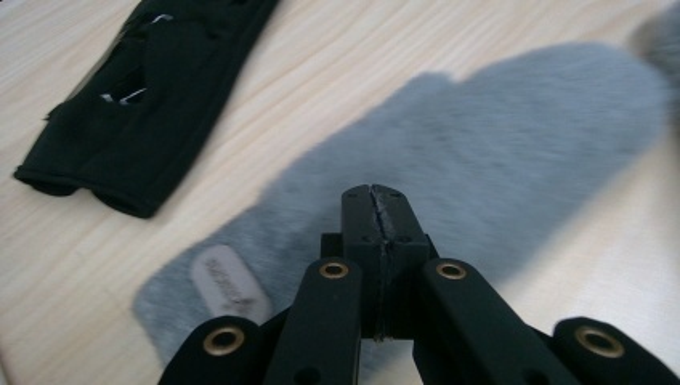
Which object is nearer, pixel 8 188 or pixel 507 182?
pixel 507 182

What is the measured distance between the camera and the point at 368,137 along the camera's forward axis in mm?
179

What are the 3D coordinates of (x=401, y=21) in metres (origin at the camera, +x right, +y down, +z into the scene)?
(0.038, -0.107, 0.216)

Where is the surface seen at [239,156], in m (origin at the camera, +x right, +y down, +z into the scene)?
(-0.052, -0.019, 0.180)

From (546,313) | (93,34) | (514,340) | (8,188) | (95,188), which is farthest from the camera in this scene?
(93,34)

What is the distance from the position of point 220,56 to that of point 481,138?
0.151 meters

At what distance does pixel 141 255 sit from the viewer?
0.160 m

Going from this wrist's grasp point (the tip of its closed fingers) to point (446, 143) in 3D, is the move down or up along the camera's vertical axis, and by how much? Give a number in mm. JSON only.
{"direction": "up", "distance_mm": 32}

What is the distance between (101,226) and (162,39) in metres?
0.113

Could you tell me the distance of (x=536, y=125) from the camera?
174 millimetres

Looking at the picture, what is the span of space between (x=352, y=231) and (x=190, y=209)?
0.368 ft

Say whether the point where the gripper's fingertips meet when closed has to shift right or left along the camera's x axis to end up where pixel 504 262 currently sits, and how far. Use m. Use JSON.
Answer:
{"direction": "right", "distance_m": 0.059}

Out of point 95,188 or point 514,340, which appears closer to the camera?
point 514,340

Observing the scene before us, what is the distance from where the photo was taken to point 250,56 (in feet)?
0.699

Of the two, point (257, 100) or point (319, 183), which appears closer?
point (319, 183)

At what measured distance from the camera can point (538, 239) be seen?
0.148 m

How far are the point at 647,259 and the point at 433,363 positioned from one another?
0.129m

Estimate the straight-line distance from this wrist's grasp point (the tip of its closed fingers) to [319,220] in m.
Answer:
0.051

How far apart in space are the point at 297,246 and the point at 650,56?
21.4 centimetres

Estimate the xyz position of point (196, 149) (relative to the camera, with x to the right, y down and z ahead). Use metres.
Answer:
(-0.074, -0.022, 0.178)

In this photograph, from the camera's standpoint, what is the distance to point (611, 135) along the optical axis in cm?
16.8

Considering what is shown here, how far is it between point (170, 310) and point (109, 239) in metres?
0.050

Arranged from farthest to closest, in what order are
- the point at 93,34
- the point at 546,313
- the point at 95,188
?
the point at 93,34 → the point at 95,188 → the point at 546,313

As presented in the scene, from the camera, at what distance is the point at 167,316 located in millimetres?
147

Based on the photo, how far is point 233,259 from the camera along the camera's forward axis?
0.155 meters

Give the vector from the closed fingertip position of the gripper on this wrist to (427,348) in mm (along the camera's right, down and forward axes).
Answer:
(9, 26, -40)

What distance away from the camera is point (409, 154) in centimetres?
17.2
